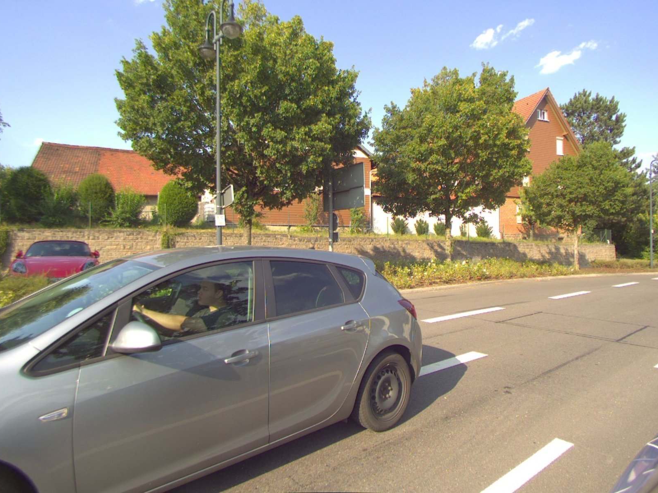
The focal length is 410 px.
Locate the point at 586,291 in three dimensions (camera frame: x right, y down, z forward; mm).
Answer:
(8473, 1426, 13389)

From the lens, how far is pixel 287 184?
40.7 ft

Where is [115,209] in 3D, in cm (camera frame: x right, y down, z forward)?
(-1072, -179, 2060)

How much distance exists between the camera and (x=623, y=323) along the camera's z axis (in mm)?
7922

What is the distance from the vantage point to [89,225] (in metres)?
20.2

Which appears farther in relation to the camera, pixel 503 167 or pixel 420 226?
pixel 420 226

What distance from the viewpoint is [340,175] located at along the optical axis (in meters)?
13.0

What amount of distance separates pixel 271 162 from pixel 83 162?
3228 cm

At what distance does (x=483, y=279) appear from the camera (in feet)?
52.7

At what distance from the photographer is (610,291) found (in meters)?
13.3

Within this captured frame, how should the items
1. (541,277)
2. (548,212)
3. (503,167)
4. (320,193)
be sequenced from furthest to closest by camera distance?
(548,212)
(541,277)
(503,167)
(320,193)

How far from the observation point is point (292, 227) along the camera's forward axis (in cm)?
2659

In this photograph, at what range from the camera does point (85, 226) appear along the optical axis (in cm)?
2018

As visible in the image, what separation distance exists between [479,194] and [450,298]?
8.65 meters

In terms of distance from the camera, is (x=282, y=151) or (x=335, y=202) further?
(x=335, y=202)

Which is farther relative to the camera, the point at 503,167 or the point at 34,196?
the point at 34,196

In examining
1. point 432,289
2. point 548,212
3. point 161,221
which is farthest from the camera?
point 548,212

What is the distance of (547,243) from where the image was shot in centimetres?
3083

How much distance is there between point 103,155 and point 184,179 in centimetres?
3244

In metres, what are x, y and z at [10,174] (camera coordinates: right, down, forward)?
(-14.75, -3.21, 18.98)

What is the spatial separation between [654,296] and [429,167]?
8062 mm

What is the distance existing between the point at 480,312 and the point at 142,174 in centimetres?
3657

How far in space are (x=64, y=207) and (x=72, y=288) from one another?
20.1m
